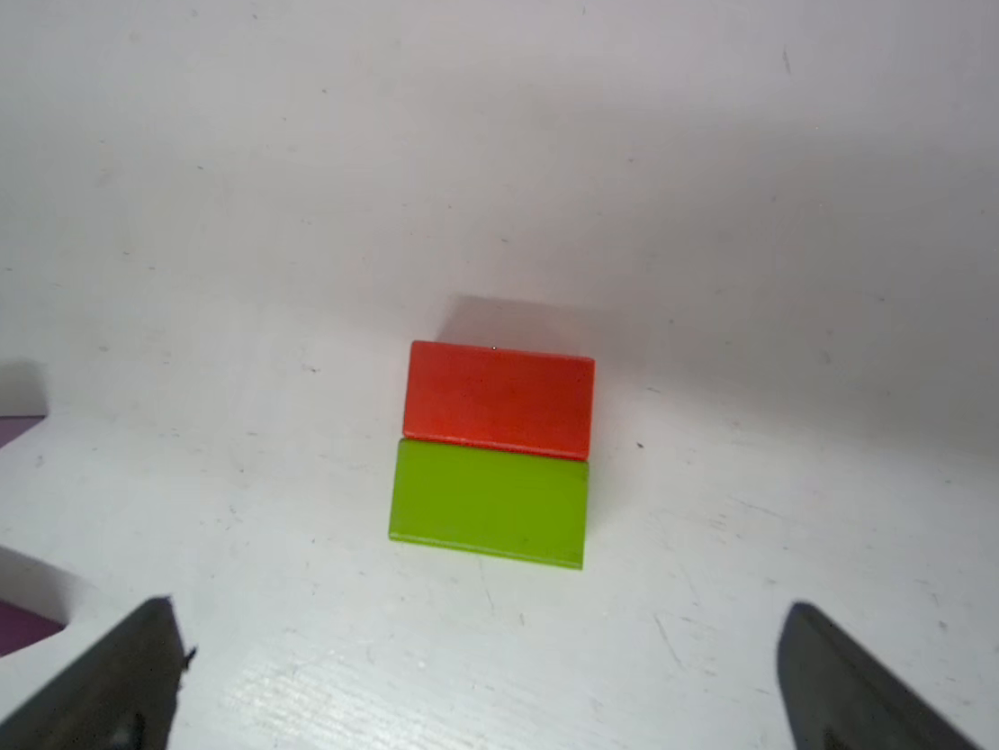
Along the tool axis, the green brick sits beyond the tool tip by 8 cm.
